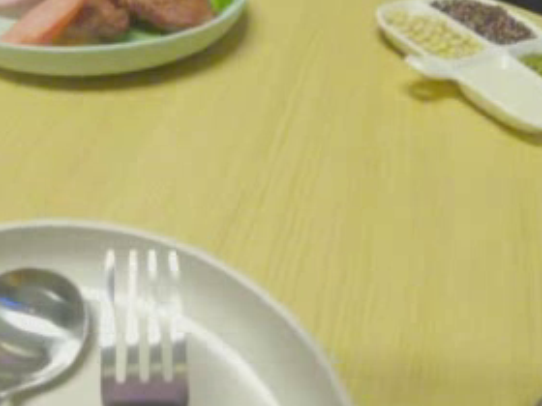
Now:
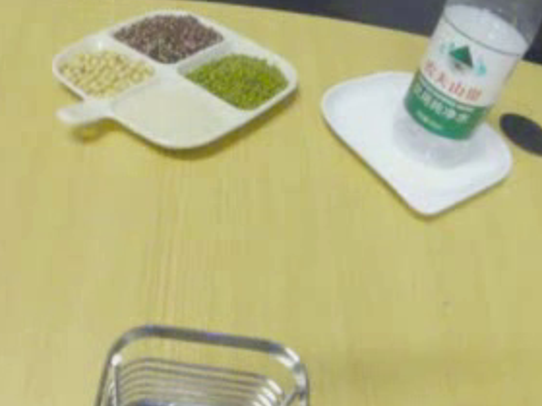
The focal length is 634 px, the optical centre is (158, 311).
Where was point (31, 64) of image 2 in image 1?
[343, 13]
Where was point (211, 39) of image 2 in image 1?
[527, 33]
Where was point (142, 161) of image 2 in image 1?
[486, 133]
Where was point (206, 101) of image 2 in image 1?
out of view
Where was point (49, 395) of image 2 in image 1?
[425, 371]
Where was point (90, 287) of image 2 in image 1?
[460, 252]
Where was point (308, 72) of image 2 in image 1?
out of view
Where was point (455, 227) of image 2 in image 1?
out of view
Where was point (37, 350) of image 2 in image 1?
[408, 315]
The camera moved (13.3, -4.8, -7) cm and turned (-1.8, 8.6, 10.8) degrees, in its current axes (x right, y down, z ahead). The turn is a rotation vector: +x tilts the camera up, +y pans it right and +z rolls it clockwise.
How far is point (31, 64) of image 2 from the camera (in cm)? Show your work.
In image 1: (343, 13)
Lens distortion: too large to triangulate
Depth ≈ 49.2 cm
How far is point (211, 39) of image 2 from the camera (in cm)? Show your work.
In image 1: (527, 33)
Lens distortion: too large to triangulate
Depth ≈ 49.3 cm
